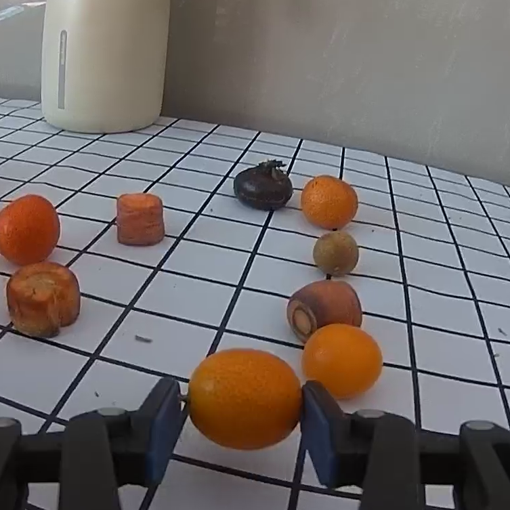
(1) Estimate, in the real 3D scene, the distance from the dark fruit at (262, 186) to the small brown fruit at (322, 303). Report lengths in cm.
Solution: approx 15.4 centimetres
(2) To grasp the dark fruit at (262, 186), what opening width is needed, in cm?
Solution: 3.9 centimetres
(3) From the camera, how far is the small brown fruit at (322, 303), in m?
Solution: I'd estimate 0.227 metres.
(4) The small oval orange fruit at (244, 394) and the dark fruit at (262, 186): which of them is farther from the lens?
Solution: The dark fruit is farther.
